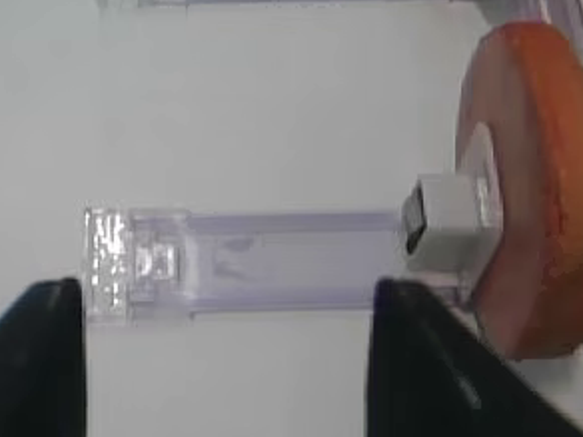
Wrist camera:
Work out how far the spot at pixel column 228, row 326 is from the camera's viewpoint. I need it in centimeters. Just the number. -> 32.9
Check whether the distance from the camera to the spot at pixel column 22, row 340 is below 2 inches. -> nope
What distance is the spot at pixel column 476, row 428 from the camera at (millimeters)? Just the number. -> 87
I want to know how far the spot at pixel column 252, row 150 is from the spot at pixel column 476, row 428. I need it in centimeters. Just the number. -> 27.3
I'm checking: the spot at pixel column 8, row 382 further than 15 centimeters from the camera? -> nope
